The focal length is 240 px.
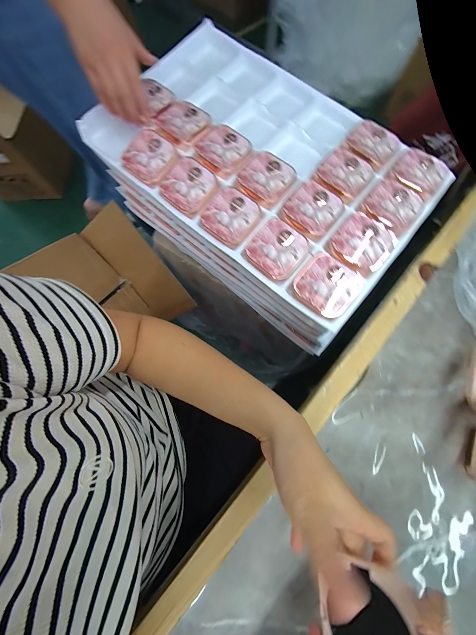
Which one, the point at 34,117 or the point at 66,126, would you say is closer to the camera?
the point at 66,126

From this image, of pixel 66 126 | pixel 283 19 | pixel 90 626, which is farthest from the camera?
pixel 283 19

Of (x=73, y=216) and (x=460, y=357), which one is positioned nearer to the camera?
(x=460, y=357)

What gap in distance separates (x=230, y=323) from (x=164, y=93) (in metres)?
0.518

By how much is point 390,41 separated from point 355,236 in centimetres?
166.2

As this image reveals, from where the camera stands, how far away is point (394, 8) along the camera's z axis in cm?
119.2

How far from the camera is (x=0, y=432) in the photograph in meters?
0.139

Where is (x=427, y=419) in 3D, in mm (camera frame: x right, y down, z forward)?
(249, 135, 320)

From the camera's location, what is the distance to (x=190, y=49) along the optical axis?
0.474 m

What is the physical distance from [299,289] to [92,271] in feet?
2.159

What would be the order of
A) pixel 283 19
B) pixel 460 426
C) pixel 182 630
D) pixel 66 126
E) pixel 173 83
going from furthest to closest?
pixel 283 19
pixel 66 126
pixel 173 83
pixel 460 426
pixel 182 630

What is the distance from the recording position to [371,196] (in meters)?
0.380

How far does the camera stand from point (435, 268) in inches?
14.47

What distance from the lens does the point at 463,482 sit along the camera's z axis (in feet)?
0.977

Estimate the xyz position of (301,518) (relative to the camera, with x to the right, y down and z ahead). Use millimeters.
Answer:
(43, 138, 164)

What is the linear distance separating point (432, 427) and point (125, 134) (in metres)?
0.670

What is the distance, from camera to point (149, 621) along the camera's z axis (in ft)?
0.788

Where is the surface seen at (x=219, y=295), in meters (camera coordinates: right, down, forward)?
(-0.050, -0.056, 0.646)

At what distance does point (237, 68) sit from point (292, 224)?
363 millimetres

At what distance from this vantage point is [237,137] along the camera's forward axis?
16.03 inches

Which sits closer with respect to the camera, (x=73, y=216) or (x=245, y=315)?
(x=245, y=315)

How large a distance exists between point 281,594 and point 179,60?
839 millimetres

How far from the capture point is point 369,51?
1302mm
